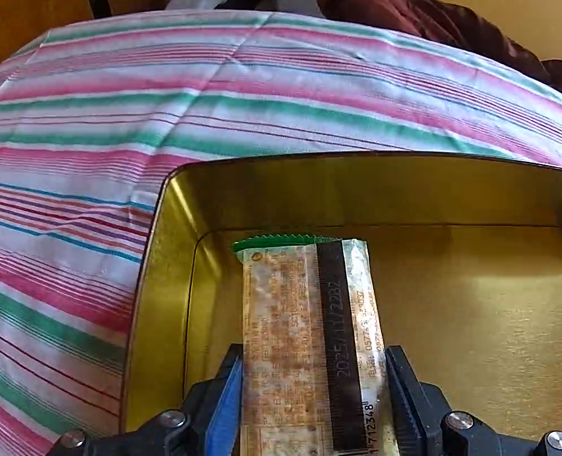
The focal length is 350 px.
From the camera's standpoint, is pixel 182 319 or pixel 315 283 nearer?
pixel 315 283

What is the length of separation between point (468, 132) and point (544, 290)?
0.400 feet

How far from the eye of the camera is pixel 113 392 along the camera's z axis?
0.136m

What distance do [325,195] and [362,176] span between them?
20mm

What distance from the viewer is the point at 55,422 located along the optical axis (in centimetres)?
12.6

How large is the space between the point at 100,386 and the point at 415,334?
0.498 ft

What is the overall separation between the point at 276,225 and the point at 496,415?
142 millimetres

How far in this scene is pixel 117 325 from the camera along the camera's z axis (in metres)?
0.153

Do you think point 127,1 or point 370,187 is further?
point 127,1

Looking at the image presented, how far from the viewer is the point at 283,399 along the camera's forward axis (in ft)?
0.323

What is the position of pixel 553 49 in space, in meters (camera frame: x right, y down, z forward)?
(0.643, -0.468, 0.560)

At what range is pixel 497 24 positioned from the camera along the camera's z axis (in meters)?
0.586

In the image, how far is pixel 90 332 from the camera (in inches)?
5.95

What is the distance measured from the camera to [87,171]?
20.9 centimetres

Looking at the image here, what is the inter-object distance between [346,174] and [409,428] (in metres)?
0.101

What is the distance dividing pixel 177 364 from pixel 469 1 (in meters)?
0.865

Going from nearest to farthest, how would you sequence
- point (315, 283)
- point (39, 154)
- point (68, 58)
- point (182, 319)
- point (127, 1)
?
point (315, 283) < point (182, 319) < point (39, 154) < point (68, 58) < point (127, 1)

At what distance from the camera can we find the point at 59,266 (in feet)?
0.564

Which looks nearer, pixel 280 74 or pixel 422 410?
pixel 422 410

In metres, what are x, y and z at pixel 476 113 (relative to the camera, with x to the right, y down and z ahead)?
(0.146, -0.092, 0.223)

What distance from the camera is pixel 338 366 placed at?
0.102 metres

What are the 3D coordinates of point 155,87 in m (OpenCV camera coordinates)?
(-0.103, -0.116, 0.252)

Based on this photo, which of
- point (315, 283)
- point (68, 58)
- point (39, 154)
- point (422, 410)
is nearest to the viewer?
point (422, 410)
